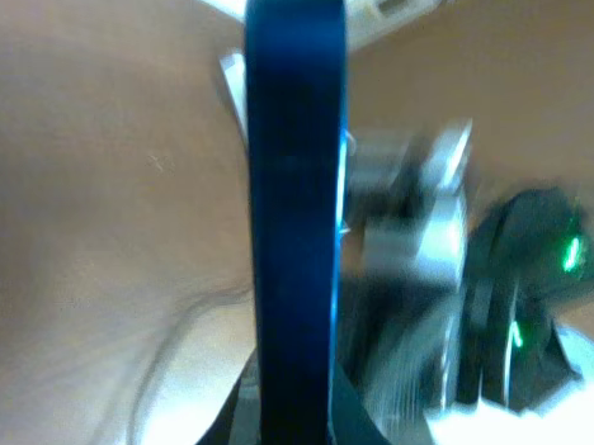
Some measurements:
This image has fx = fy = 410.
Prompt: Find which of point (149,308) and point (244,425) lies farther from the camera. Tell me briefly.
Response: Point (149,308).

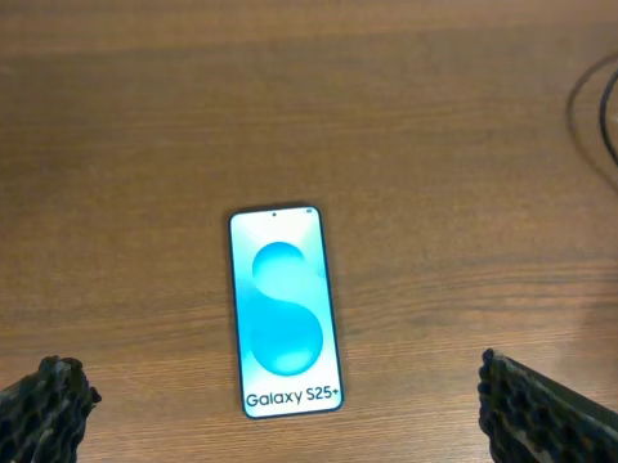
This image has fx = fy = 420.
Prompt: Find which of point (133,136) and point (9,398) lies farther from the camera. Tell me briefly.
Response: Point (133,136).

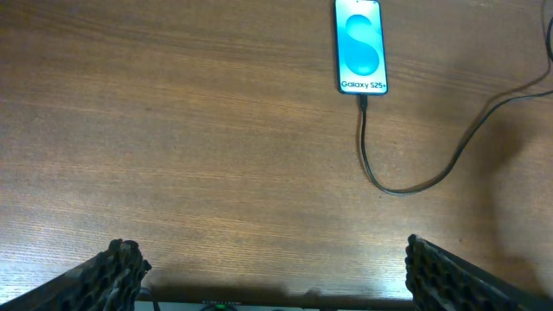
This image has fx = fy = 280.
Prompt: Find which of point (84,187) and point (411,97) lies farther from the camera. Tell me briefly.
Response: Point (411,97).

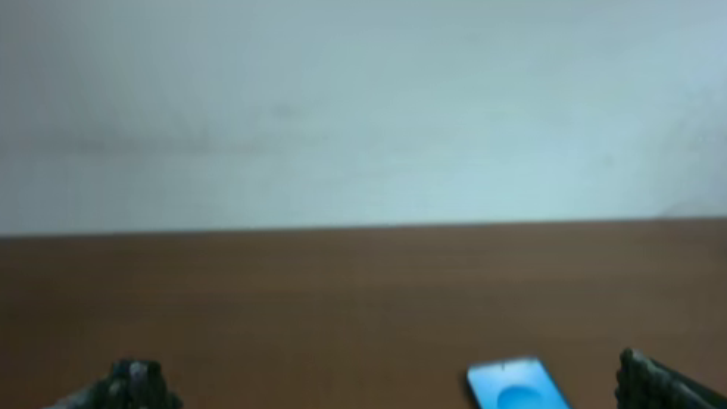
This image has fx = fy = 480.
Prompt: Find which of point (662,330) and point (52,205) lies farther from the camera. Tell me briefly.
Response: Point (52,205).

